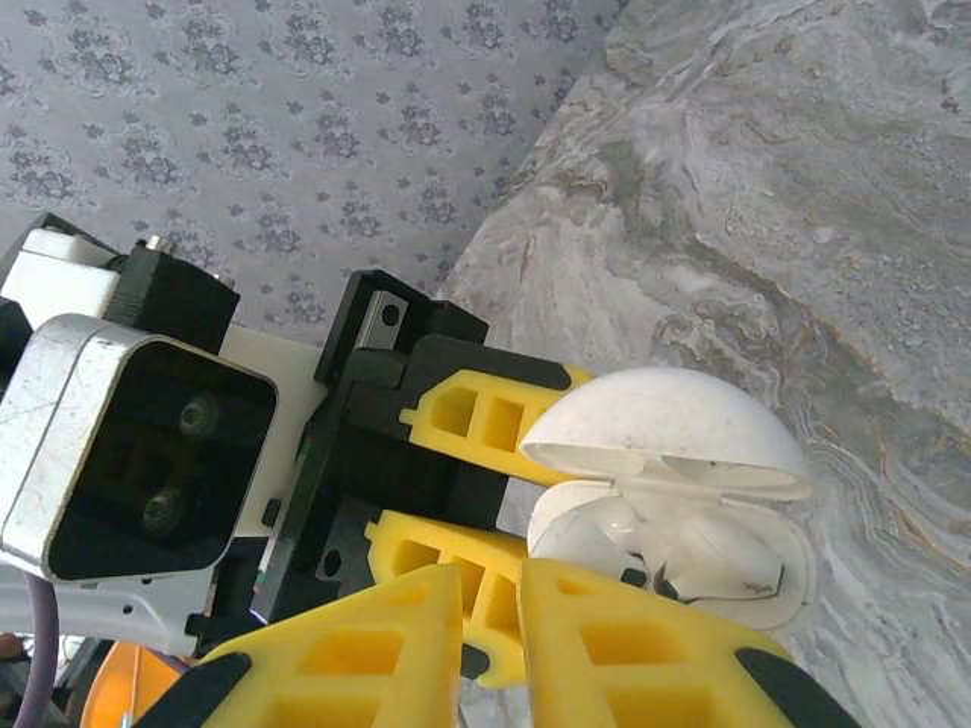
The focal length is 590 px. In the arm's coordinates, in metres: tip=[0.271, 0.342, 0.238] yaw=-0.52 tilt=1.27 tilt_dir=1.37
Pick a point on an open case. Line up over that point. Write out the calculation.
Open case: pixel (729, 584)
Going straight down, the gripper lands: below the picture
Offset right in the picture ≈ 0.028 m
Offset up in the picture ≈ -0.002 m
Picture right, in the arm's axes = (cos(yaw), sin(yaw)) = (cos(-0.52), sin(-0.52)) = (0.868, -0.497)
Picture up, in the arm's axes = (-sin(yaw), cos(yaw)) = (0.497, 0.868)
Move = offset right × picture right + offset up × picture up = 0.028 × (0.868, -0.497) + (-0.002) × (0.497, 0.868) = (0.023, -0.016) m
New position = tip + move = (0.271, 0.342) + (0.023, -0.016) = (0.294, 0.326) m
Distance to move = √(0.023² + (-0.016)²) = 0.028 m
Lined up already (within 0.02 m)? 0.028 ≥ 0.02, so no
